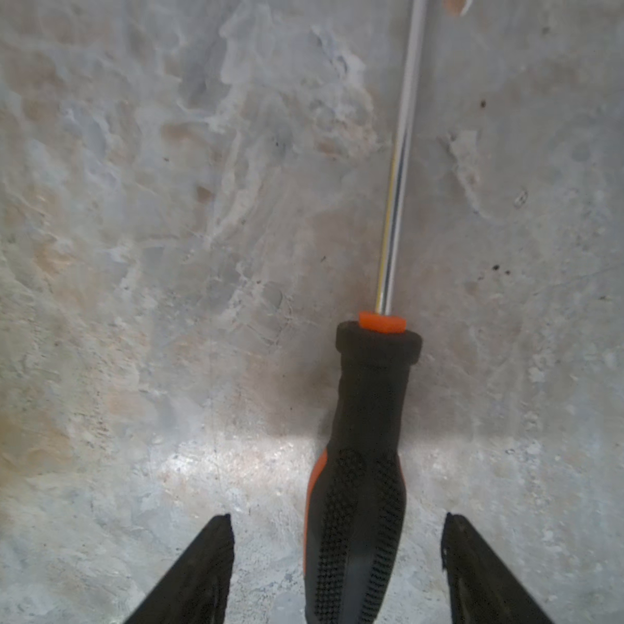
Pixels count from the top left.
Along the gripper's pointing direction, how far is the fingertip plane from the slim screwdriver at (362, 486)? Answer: Approximately 0.6 cm
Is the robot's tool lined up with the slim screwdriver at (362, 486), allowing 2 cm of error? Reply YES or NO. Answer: YES
